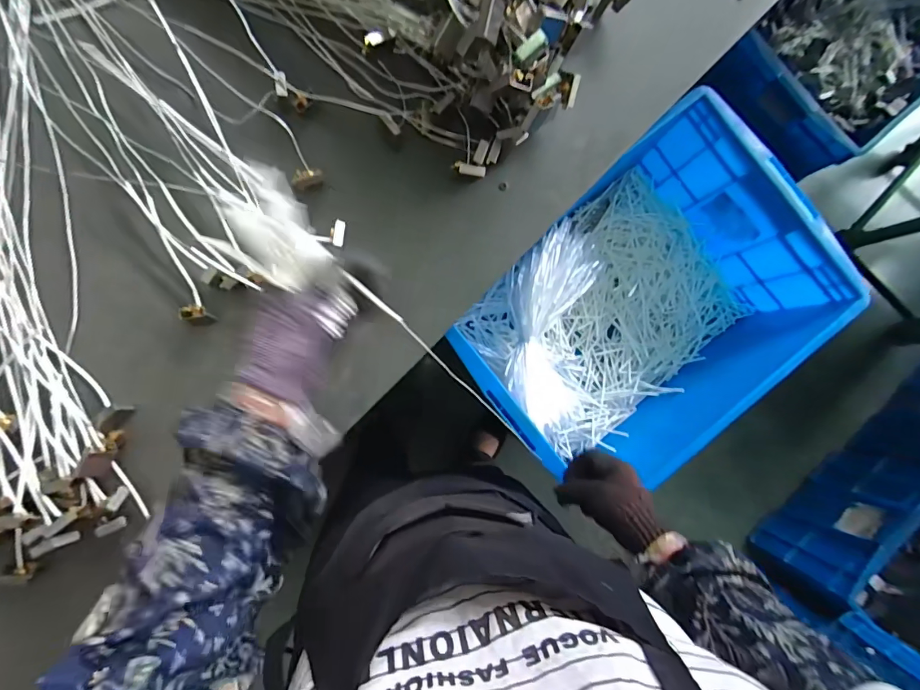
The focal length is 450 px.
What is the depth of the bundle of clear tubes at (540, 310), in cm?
77.7
